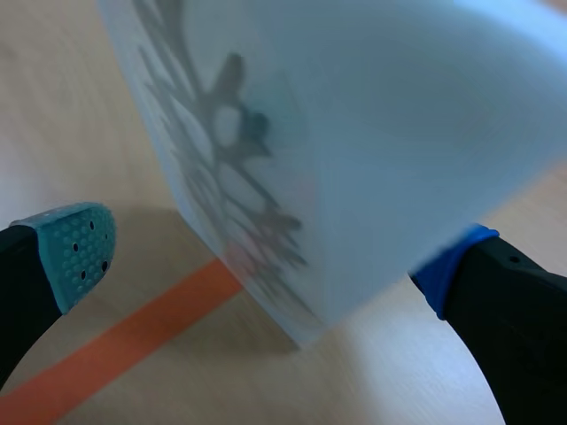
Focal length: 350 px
What's farther from the viewpoint: point [535, 391] or point [117, 142]?
A. point [117, 142]
B. point [535, 391]
=> A.
Estimate the camera's range to point [168, 236].
A. 177 millimeters
B. 478 millimeters
C. 291 millimeters
D. 787 millimeters
=> A.
Which sits in front relative to the camera, point [521, 397] or point [526, 220]?
A. point [526, 220]
B. point [521, 397]
=> B.
Depth of point [438, 330] from the viewer?
A. 103 millimeters
B. 160 millimeters
C. 66 millimeters
=> B.
how far away is point [102, 256] from the camera in this shot
A. 106 millimeters
B. 11 millimeters
C. 23 millimeters
D. 49 millimeters
=> A.
What's the as-the-crow-flies distance from point [535, 391] to point [117, 142]?
A. 118 millimeters
B. 216 millimeters
=> B.
